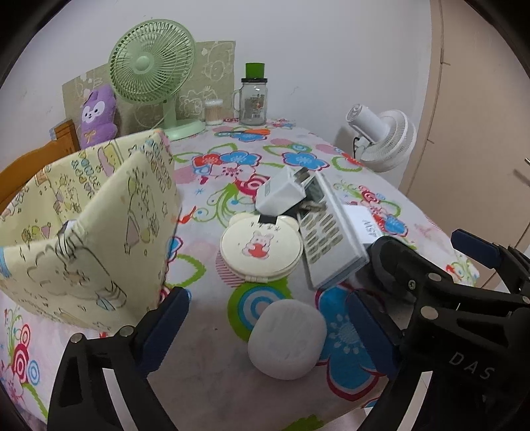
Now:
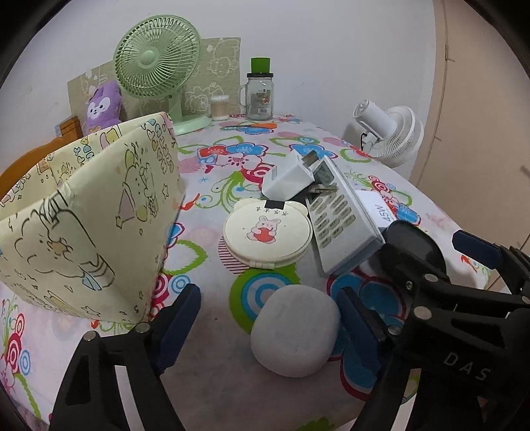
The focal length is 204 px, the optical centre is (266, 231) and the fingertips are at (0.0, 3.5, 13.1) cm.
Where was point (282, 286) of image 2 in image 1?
[275, 300]
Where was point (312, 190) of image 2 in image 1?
[303, 206]
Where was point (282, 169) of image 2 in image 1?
[274, 186]
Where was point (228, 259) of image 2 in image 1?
[225, 273]
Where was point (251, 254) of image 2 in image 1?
[246, 269]
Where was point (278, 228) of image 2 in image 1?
[271, 244]
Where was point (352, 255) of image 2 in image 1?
[338, 271]
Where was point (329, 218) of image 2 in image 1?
[318, 236]
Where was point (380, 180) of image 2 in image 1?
[370, 190]
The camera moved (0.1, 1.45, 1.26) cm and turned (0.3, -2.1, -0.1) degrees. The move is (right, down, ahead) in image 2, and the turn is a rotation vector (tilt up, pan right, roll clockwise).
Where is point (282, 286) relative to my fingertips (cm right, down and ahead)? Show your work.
Match in image 1: (275, 300)
Lens distortion: too large to triangulate
Estimated depth ≈ 13.6 cm
Right of the camera = (x − centre x) × depth / focal length = (282 − 266) × 13.6 / 204 = 1.1 cm
Down from the camera = (y − centre y) × depth / focal length = (286 − 231) × 13.6 / 204 = 3.7 cm
Offset = (right, down, depth) − fingertips = (1.1, 3.7, 13.6) − (0.0, 3.5, 13.1) = (1.1, 0.2, 0.5) cm
Would closing now pinch that exact spot? yes
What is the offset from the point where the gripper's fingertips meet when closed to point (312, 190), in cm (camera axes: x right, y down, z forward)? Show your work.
Match in image 1: (303, 206)
Lens distortion: small
Without the rotation = (303, 206) rotated by (-0.3, 2.1, 0.1) degrees = (311, 207)
Disparity in y = 207 − 190 = 17 px
Pixels from centre = 207 − 231 = -24 px
Depth = (focal length × move down − pixels from centre × move ahead) / disparity = (204 × 1.45 − (-24) × 1.26) / 17 = (295.8 − (-30.24)) / 17 = 326.04 / 17 = 19.2 cm
Right of the camera ≈ 4.4 cm
Down from the camera ≈ -4.0 cm
Offset = (right, down, depth) − fingertips = (4.4, -4.0, 19.2) − (0.0, 3.5, 13.1) = (4.4, -7.5, 6.1) cm
Would closing now pinch that exact spot? no
